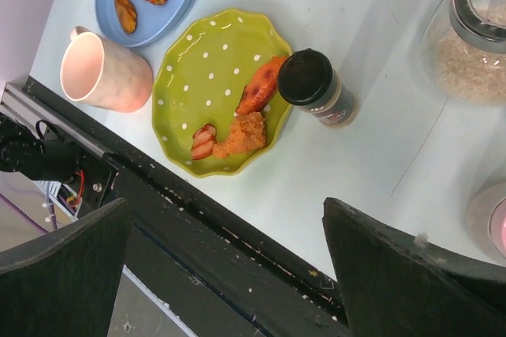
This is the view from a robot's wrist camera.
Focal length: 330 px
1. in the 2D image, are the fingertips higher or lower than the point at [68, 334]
higher
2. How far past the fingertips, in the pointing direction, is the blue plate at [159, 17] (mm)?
368 millimeters
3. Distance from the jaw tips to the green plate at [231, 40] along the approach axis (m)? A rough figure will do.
0.28 meters
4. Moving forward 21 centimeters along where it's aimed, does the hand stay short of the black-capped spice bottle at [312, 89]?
nope
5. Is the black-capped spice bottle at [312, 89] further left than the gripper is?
nope
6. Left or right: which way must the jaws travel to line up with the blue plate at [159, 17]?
left
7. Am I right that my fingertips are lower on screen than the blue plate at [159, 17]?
yep
